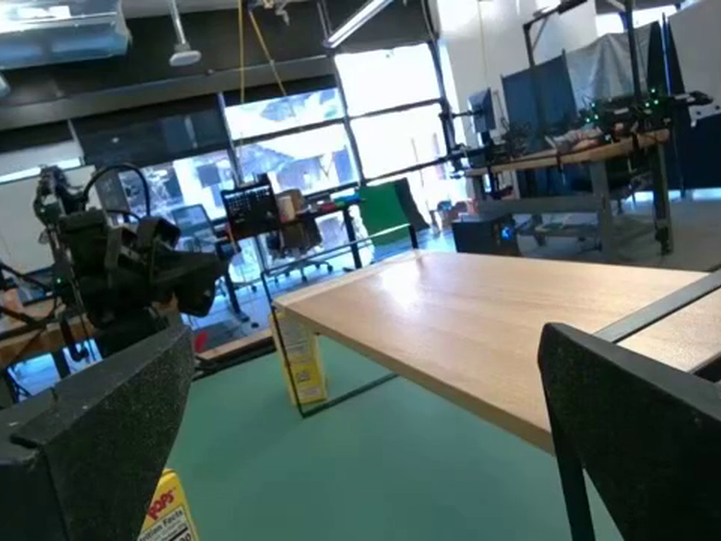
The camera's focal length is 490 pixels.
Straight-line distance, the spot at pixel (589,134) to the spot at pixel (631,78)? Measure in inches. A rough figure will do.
My estimate is 49in.

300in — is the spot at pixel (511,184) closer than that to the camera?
yes

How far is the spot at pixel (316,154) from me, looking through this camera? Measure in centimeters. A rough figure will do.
501cm, roughly.

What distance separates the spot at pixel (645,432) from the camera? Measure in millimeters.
It's roughly 80mm from the lens.

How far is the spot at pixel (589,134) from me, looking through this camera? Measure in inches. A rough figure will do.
The spot at pixel (589,134) sits about 140in away.

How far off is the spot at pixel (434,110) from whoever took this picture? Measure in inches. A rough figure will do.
Close to 206in.

